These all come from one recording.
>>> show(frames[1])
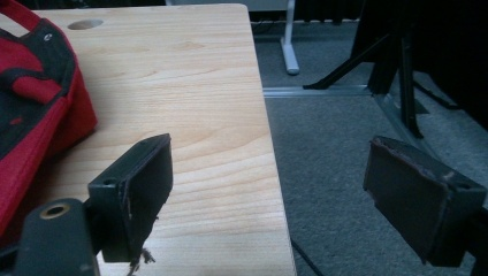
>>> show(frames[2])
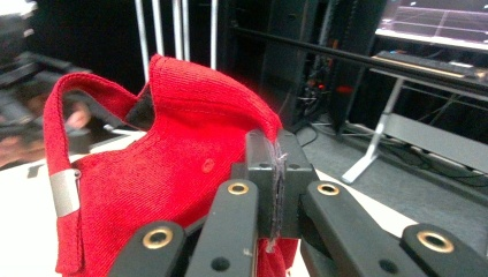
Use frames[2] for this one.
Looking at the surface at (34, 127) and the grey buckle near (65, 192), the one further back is the surface at (34, 127).
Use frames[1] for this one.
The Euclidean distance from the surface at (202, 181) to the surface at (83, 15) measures 41.9cm.
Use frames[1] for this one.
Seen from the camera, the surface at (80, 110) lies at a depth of 17.1cm.
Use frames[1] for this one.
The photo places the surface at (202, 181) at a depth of 15.7cm.
